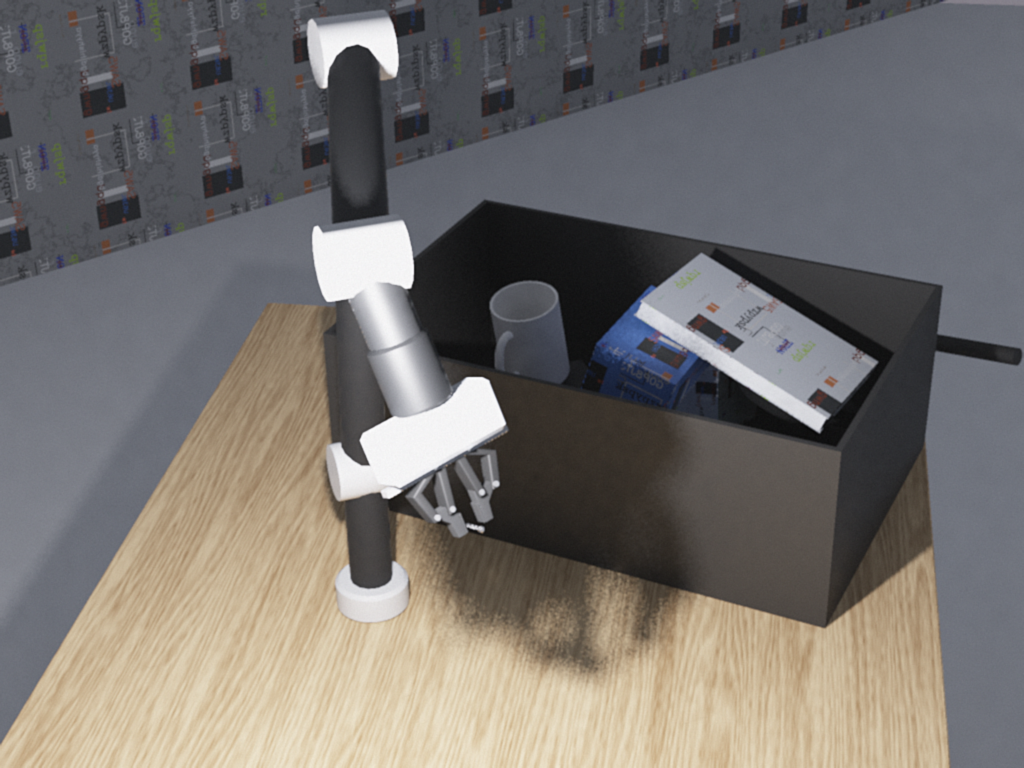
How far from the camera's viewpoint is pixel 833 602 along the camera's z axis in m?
1.874

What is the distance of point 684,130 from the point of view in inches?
212.35

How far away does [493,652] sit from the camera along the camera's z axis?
1.839 meters

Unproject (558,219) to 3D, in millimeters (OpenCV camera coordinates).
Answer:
(59, -209, 2251)

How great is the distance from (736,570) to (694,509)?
0.081m

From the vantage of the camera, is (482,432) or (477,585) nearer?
(482,432)

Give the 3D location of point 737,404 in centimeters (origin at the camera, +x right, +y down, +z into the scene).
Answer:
(27.3, 2.5, 213.9)

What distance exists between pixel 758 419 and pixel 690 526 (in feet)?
1.252

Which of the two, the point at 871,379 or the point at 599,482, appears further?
the point at 871,379

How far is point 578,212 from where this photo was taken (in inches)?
192.47

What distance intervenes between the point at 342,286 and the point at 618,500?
2.081 ft

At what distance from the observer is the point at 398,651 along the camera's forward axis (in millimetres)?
1843

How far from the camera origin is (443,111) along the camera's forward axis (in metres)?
5.213

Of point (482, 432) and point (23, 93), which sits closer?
point (482, 432)

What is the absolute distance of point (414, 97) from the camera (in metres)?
5.127

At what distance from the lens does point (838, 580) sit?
1873 mm

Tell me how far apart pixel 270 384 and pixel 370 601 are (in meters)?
0.544
